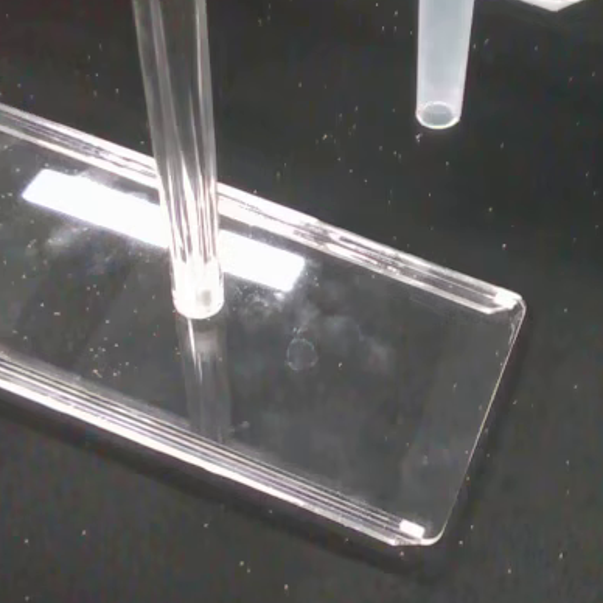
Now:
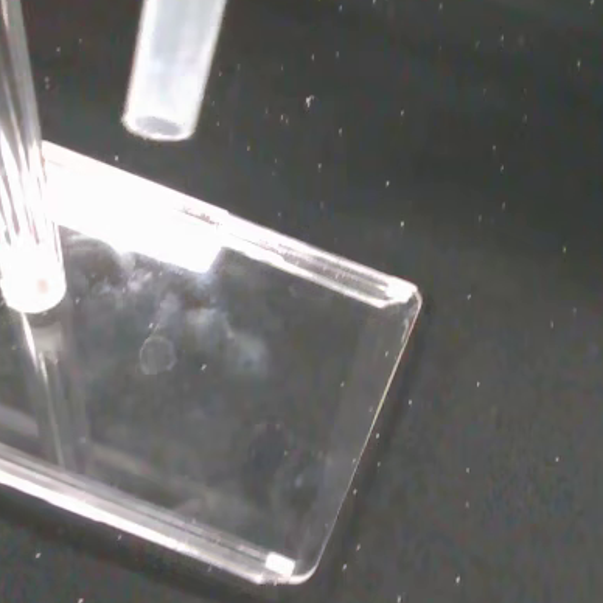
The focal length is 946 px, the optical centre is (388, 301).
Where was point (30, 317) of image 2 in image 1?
[195, 323]
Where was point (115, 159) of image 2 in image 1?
[254, 190]
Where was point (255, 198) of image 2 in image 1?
[378, 222]
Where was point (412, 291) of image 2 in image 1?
[517, 299]
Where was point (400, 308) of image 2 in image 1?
[506, 314]
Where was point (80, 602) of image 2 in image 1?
[241, 562]
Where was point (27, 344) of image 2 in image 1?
[190, 345]
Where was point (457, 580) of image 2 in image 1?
[561, 556]
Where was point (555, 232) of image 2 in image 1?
out of view
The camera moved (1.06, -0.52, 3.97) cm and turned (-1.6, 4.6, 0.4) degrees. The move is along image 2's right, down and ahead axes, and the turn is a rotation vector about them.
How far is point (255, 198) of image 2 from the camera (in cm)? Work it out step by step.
In image 1: (378, 222)
Lens distortion: small
Corrected for the turn = (378, 222) rotated by (1.6, -4.6, -0.4) degrees = (301, 195)
Shift in x = 301 - 255 = 46 px
Pixels from centre = 301 - 388 = -87 px
Depth = (focal length * move right - pixels from centre * move ahead) / shift = (946 * 1.06 - (-87) * 3.97) / 46 = (1002.76 - (-345.39)) / 46 = 1348.15 / 46 = 29.3 cm
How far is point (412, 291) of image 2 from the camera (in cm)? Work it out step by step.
In image 1: (517, 299)
Lens distortion: small
Corrected for the turn = (517, 299) rotated by (1.6, -4.6, -0.4) degrees = (440, 272)
Shift in x = 440 - 412 = 28 px
Pixels from centre = 440 - 388 = 52 px
Depth = (focal length * move right - pixels from centre * move ahead) / shift = (946 * 1.06 - 52 * 3.97) / 28 = (1002.76 - 206.44) / 28 = 796.32 / 28 = 28.4 cm
